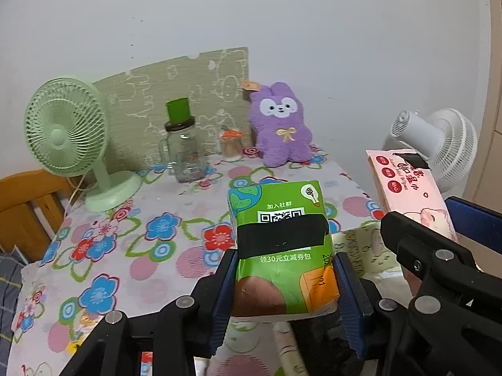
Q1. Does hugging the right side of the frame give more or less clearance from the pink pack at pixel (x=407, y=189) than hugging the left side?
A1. less

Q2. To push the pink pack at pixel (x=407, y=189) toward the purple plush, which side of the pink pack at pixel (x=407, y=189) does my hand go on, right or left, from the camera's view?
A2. right

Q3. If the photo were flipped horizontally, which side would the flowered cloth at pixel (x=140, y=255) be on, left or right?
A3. right

